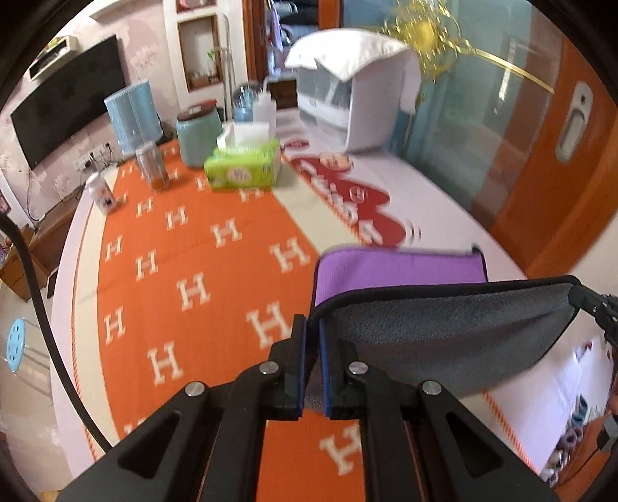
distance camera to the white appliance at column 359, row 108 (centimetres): 41.0
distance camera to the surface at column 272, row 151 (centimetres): 40.2
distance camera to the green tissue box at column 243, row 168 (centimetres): 39.0
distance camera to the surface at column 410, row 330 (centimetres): 11.5
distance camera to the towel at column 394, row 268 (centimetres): 31.9
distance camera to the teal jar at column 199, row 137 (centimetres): 42.2
